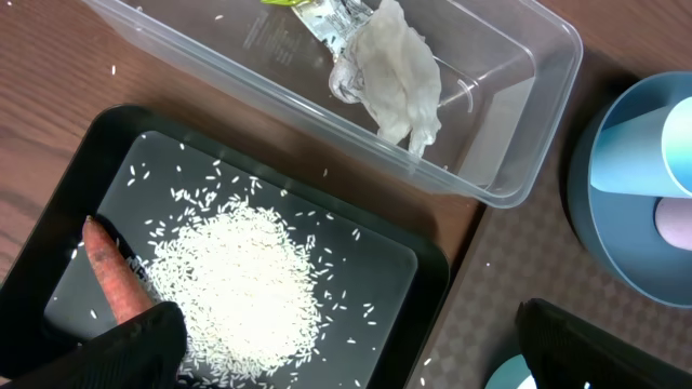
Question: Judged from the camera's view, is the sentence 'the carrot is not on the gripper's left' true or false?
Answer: False

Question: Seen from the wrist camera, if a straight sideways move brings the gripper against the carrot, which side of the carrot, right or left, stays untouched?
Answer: Left

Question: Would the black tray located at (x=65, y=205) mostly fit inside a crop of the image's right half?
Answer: No

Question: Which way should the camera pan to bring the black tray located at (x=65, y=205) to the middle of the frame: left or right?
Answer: Left

